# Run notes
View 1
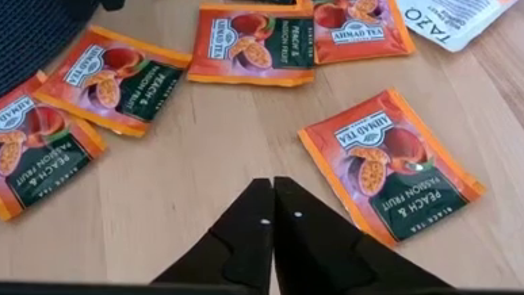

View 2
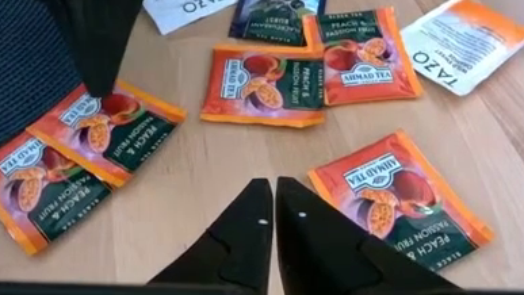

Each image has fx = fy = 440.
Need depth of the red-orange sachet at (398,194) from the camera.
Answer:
24.4 cm
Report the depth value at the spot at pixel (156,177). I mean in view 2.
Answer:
25.2 cm
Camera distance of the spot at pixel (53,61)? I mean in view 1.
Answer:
26.9 cm
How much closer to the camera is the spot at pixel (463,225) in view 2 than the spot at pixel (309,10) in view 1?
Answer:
5.1 cm
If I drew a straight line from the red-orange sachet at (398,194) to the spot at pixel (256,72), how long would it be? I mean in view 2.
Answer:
11.6 cm
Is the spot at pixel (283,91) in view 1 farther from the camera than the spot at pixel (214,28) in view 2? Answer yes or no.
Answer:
no
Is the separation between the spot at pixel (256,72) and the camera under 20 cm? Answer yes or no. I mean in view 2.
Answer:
no
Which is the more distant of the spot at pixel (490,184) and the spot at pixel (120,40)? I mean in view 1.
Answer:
the spot at pixel (120,40)
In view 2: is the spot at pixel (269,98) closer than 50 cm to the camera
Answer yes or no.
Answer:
yes
